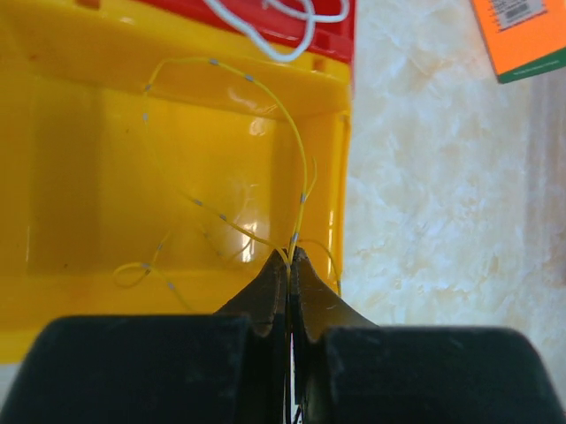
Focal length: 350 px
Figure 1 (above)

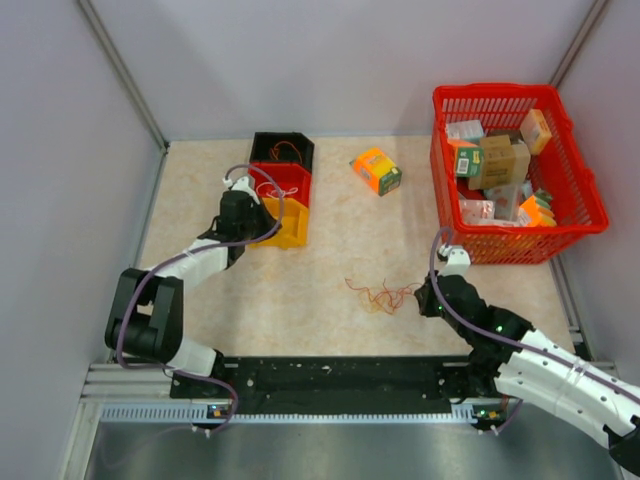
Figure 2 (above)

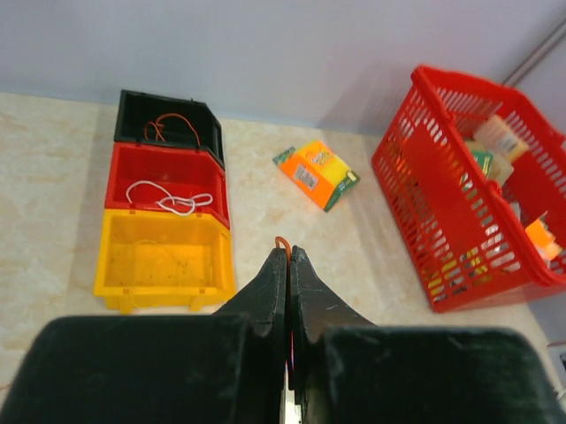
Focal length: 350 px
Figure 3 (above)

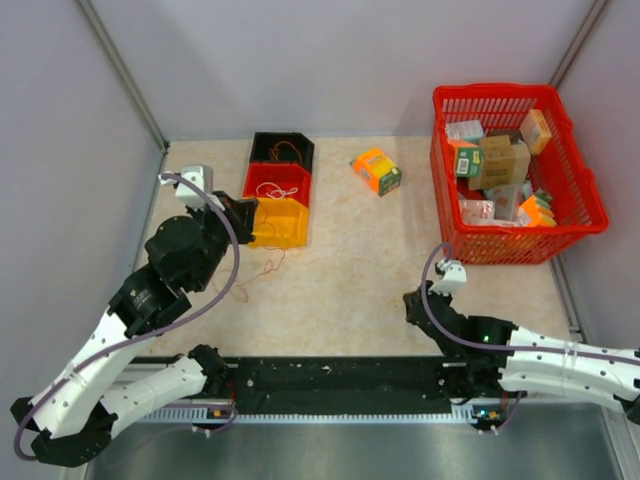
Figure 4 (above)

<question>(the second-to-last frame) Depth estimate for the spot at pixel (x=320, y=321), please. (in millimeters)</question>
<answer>Its depth is about 74 mm.</answer>
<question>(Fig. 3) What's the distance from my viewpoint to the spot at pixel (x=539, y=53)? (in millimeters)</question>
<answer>I'd estimate 771 mm.</answer>
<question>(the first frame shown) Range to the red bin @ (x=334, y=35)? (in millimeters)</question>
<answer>153 mm.</answer>
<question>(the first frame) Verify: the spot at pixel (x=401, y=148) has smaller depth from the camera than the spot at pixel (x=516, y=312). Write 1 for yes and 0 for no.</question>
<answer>1</answer>
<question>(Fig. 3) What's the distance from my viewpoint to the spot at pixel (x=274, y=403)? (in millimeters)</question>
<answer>I'd say 70 mm.</answer>
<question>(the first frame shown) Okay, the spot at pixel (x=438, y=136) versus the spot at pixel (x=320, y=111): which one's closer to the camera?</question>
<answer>The spot at pixel (x=320, y=111) is nearer.</answer>
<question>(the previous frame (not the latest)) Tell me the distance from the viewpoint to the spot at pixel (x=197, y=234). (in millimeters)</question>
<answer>About 524 mm.</answer>
